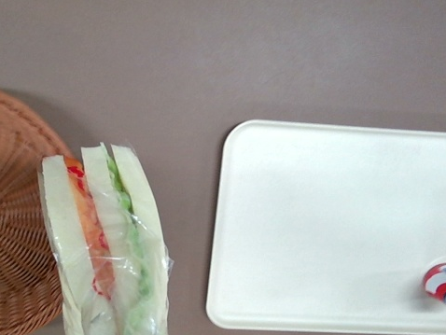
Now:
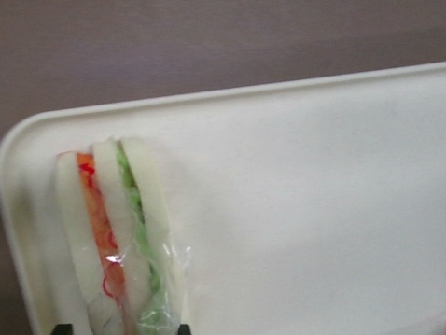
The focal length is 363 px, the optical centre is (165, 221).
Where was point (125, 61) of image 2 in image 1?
[293, 103]
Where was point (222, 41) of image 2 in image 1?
[340, 102]
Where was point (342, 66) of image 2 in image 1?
[396, 124]
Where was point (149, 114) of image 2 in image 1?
[297, 130]
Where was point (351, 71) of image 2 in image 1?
[400, 127]
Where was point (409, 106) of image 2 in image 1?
[426, 150]
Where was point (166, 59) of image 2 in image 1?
[312, 105]
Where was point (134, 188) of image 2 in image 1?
moved
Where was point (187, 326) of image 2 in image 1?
on the gripper
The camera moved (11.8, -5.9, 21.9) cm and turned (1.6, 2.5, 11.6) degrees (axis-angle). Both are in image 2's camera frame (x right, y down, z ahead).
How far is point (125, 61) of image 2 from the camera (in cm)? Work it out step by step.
In image 1: (293, 103)
Lens distortion: small
Without the rotation = (293, 103) rotated by (-1.6, -2.5, -11.6) degrees = (250, 94)
Shift in x = 250 - 125 = 125 px
Pixels from centre = 250 - 165 = 85 px
Depth = (focal length * move right - pixels from centre * move ahead) / shift = (363 * 11.8 - 85 * 21.9) / 125 = (4283.4 - 1861.5) / 125 = 2421.9 / 125 = 19.4 cm
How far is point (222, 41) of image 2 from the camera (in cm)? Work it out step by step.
In image 1: (340, 102)
Lens distortion: small
Without the rotation = (340, 102) rotated by (-1.6, -2.5, -11.6) degrees = (294, 85)
Shift in x = 294 - 222 = 72 px
Pixels from centre = 294 - 165 = 129 px
Depth = (focal length * move right - pixels from centre * move ahead) / shift = (363 * 11.8 - 129 * 21.9) / 72 = (4283.4 - 2825.1) / 72 = 1458.3 / 72 = 20.3 cm
